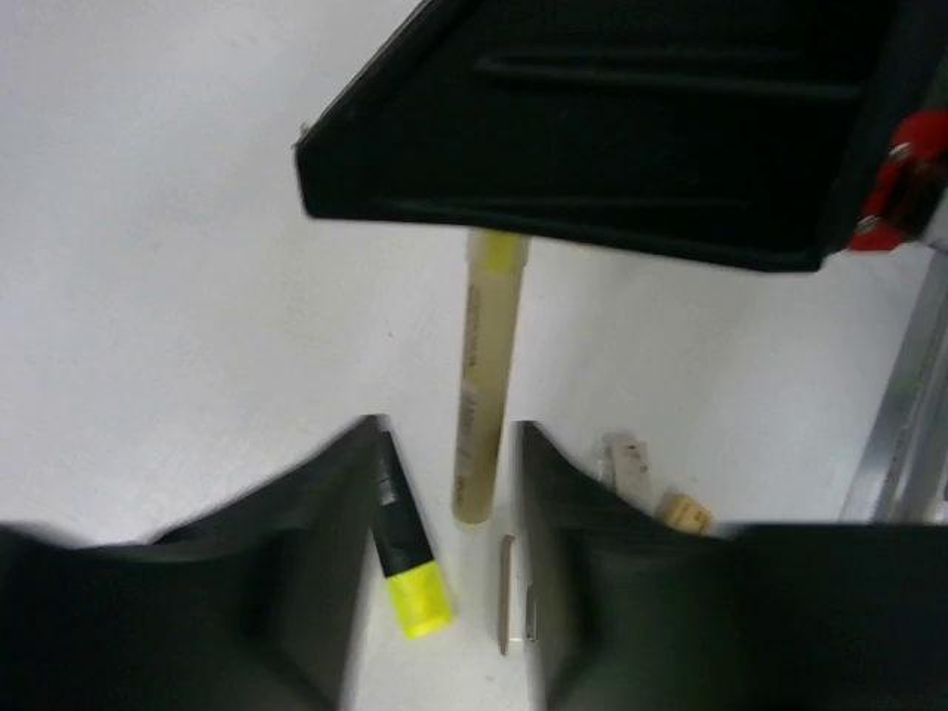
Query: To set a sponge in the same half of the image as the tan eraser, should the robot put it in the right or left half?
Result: Right
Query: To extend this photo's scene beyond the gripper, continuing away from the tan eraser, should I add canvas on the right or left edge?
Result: Left
